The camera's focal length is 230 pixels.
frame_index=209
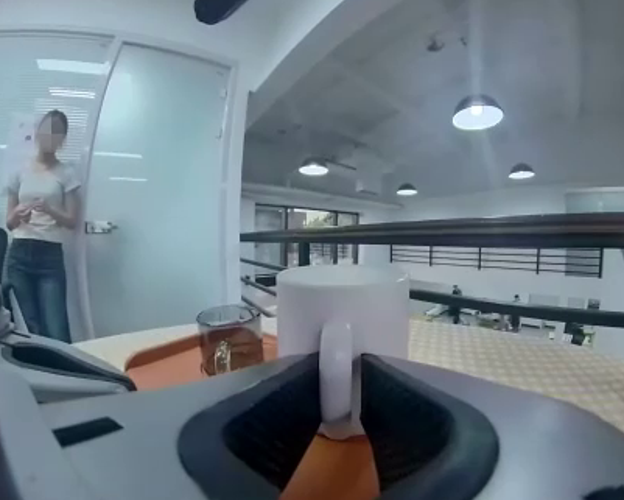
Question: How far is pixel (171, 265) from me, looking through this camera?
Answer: 149 centimetres.

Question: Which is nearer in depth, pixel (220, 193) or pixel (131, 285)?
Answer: Pixel (131, 285).

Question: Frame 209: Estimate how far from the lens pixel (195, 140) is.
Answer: 150 centimetres.

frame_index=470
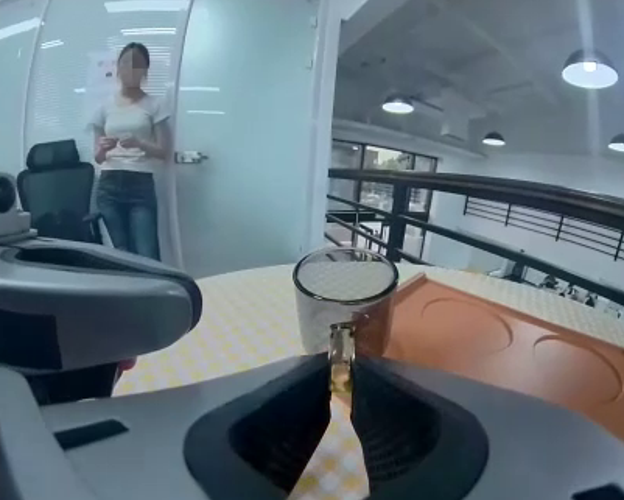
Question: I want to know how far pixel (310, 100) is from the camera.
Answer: 148 centimetres.

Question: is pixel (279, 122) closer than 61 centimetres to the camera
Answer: No.

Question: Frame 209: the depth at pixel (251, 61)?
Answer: 160 centimetres.

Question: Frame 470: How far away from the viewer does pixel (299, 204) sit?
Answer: 172 centimetres.

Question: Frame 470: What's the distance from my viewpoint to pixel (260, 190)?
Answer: 163 centimetres.

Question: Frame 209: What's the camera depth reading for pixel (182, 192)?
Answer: 149 centimetres.

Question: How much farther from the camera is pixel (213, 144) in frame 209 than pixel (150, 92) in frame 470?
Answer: 50 centimetres.

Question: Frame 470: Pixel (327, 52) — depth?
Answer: 137 centimetres.

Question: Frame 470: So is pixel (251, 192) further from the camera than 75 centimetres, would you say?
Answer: Yes.

